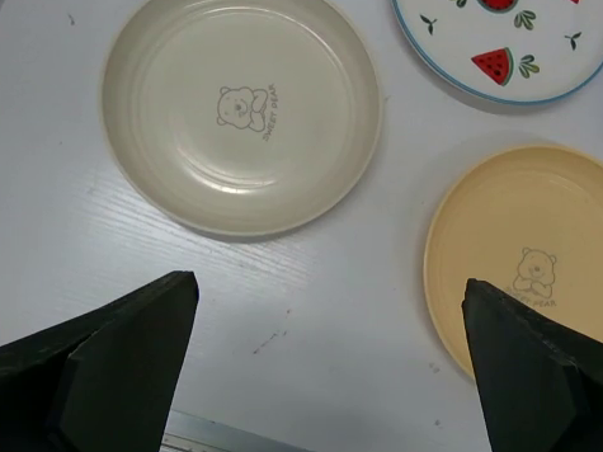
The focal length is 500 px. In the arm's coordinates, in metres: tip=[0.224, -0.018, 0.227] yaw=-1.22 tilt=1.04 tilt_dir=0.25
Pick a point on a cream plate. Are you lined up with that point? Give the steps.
Cream plate: at (243, 100)
Where the gripper would land if lowered straight down: (285, 299)
Error right in the picture ≈ -0.037 m
Error up in the picture ≈ 0.148 m
Picture right, in the arm's axes = (cos(yaw), sin(yaw)) = (cos(-1.22), sin(-1.22)) = (0.344, -0.939)
Picture up, in the arm's axes = (-sin(yaw), cos(yaw)) = (0.939, 0.344)
Move = error right × picture right + error up × picture up = -0.037 × (0.344, -0.939) + 0.148 × (0.939, 0.344) = (0.126, 0.086) m
Target = tip + move = (0.224, -0.018) + (0.126, 0.086) = (0.350, 0.068) m
Distance to move = √(0.126² + 0.086²) = 0.153 m
Lined up (within 0.02 m)? 0.153 ≥ 0.02, so no
